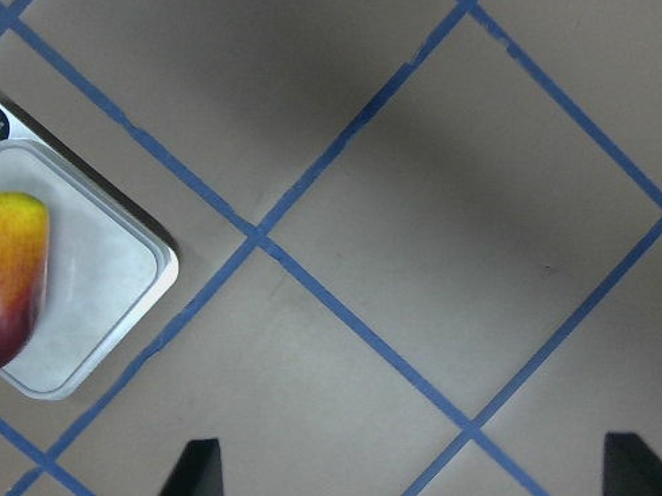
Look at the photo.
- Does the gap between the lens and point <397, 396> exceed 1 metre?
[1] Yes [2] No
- 2
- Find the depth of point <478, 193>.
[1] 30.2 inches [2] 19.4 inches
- 2
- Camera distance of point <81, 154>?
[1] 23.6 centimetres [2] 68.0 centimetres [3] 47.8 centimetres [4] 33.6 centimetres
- 3
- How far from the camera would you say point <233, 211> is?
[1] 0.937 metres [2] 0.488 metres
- 2
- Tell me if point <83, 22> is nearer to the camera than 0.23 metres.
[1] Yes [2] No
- 2
